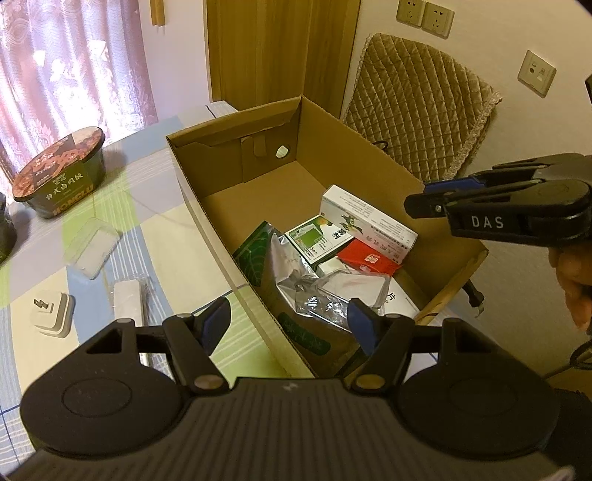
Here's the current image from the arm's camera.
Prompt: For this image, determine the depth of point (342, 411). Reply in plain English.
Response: 50mm.

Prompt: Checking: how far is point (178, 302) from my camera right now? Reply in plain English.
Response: 313mm.

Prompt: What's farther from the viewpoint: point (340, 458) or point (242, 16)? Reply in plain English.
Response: That would be point (242, 16).

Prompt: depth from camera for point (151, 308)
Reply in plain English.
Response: The camera is 304mm from point (151, 308).

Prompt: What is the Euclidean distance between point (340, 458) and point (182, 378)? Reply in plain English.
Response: approx 45mm

